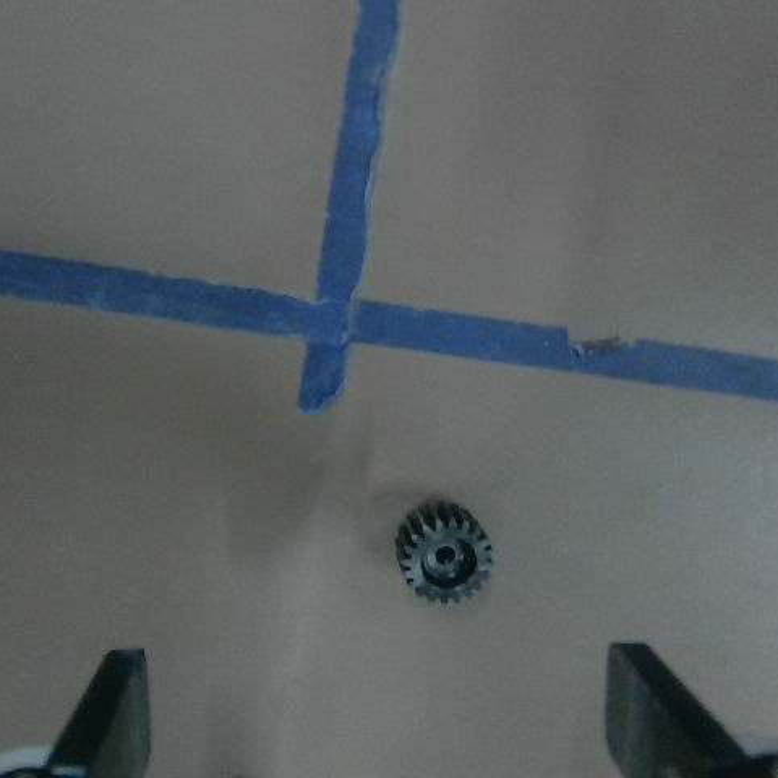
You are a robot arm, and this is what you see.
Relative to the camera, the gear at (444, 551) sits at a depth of 18.0 cm.
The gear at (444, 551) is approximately 2.1 cm in width.
